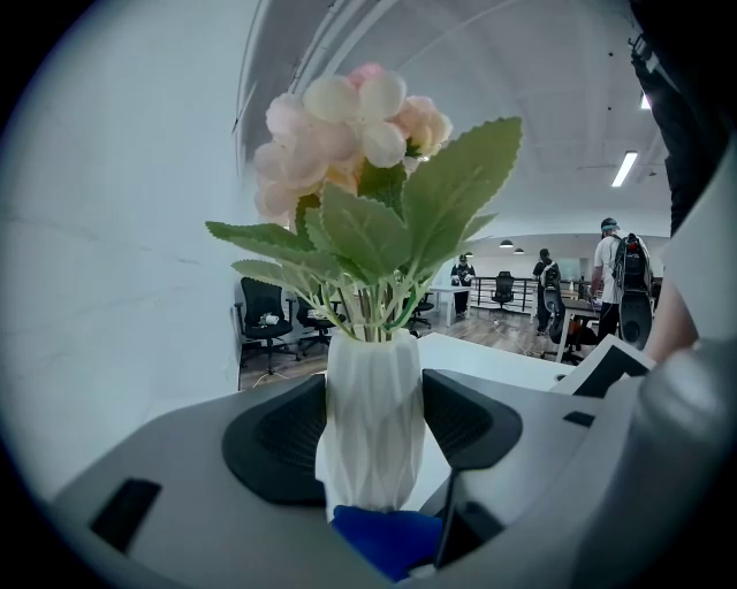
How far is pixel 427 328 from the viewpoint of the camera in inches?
128.96

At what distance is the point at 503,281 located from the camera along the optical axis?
405.4cm

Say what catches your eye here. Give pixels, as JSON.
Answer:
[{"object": "white faceted vase", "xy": [372, 413]}]

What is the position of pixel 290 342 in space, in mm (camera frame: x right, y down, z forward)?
(-1150, 728, 2331)

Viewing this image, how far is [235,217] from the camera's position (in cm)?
168.7

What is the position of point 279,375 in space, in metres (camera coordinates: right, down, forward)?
(-0.939, 0.864, 1.572)

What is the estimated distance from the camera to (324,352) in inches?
86.40

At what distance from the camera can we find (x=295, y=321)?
7.633 ft

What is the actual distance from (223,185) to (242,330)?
1426 mm

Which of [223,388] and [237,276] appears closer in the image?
[223,388]

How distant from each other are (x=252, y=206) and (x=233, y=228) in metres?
2.67

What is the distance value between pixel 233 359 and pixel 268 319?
0.65 meters

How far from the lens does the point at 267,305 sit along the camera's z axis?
2012mm

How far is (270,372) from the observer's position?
5.116 feet

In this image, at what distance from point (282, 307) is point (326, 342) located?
2.493ft

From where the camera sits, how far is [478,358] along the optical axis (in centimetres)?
49.9

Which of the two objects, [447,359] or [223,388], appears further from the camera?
[223,388]

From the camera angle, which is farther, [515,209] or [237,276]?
[515,209]
